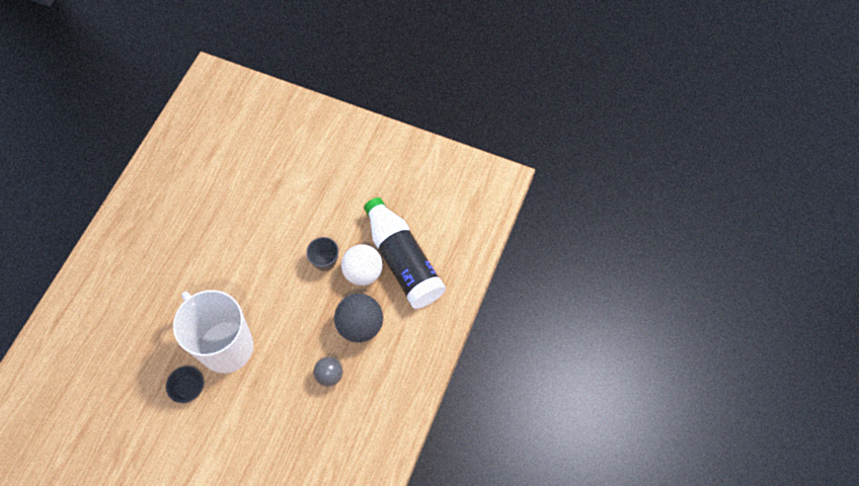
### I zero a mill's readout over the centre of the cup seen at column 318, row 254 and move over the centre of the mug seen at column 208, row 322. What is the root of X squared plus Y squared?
18.2 cm.

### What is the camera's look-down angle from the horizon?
66 deg.

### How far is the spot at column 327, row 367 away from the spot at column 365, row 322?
7.6 cm.

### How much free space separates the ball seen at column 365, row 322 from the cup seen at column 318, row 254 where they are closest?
5.5 cm.

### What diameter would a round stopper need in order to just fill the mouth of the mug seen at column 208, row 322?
8.3 cm.

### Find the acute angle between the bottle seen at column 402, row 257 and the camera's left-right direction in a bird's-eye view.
61 deg.

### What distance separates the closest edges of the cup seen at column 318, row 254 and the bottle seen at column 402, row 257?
5.1 cm.

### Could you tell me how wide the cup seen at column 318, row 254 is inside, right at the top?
4.2 cm.

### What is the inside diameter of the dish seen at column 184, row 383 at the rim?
4.4 cm.

